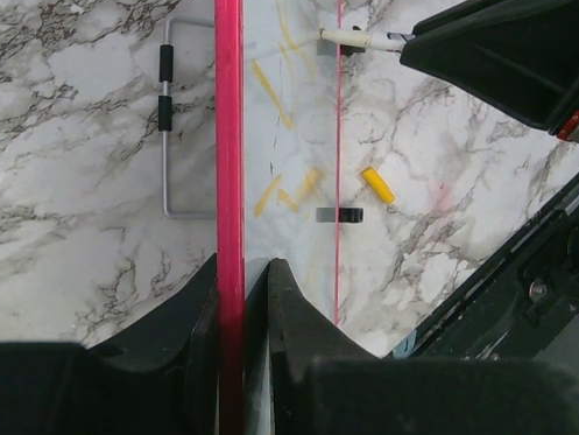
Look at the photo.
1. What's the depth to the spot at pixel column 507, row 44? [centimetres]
21.6 centimetres
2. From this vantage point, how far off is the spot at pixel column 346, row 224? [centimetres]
42.8 centimetres
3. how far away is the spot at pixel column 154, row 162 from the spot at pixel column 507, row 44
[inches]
9.5 inches
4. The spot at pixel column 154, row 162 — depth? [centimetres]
34.1 centimetres
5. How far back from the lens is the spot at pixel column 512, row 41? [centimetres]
21.4 centimetres
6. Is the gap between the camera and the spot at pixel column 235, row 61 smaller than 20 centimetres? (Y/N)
Y
